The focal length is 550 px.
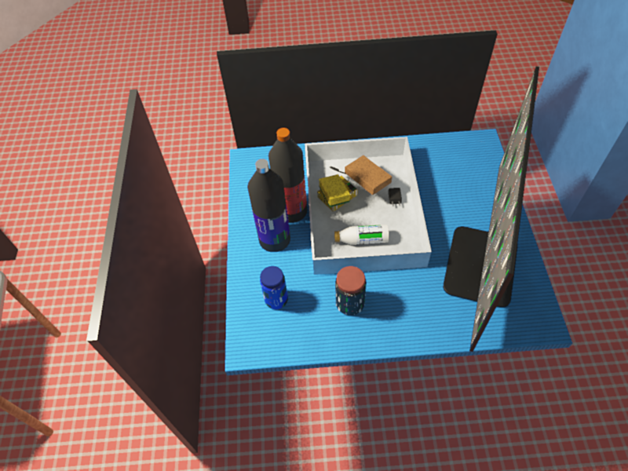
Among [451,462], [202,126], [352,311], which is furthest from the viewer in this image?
[202,126]

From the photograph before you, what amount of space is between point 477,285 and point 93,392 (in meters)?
1.442

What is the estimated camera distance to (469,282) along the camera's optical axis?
4.638ft

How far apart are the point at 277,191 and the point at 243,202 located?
312mm

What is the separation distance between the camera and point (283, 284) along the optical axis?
132.5 cm

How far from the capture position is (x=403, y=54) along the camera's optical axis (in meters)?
1.716

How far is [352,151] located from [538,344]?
741 millimetres

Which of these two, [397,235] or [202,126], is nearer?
[397,235]

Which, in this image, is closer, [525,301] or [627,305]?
[525,301]

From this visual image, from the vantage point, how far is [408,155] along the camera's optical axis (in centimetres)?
159.0

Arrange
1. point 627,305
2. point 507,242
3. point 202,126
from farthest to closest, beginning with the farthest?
1. point 202,126
2. point 627,305
3. point 507,242

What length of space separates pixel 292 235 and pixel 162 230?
0.420 m

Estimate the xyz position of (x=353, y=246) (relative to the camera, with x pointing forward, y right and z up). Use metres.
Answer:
(1.496, 0.107, -0.031)

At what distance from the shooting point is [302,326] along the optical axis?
54.02 inches

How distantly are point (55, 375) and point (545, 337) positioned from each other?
67.60 inches

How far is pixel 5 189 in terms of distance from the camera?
258.8 centimetres

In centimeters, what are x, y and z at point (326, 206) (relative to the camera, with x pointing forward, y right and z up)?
(157.6, 3.5, 8.2)

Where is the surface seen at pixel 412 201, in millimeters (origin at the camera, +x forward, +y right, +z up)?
(1576, 281, 97)

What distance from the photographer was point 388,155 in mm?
1675

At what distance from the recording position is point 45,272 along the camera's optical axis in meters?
2.324

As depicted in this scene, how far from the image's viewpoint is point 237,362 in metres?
1.326

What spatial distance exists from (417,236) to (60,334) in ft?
4.851
